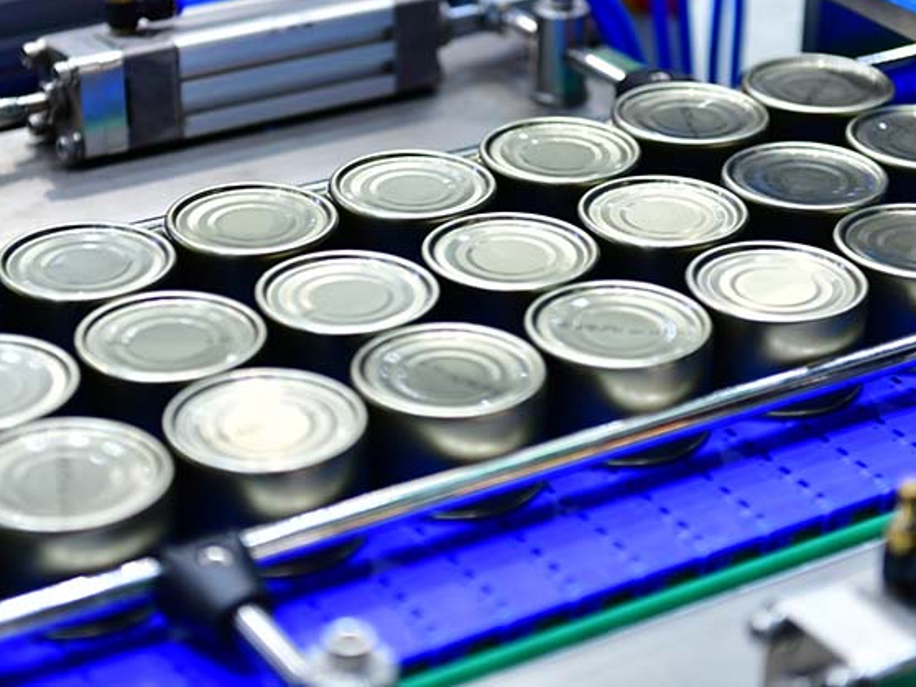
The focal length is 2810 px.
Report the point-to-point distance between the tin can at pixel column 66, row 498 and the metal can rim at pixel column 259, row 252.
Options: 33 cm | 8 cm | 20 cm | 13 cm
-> 20 cm
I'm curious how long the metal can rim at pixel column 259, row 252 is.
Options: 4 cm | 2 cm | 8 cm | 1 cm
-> 8 cm
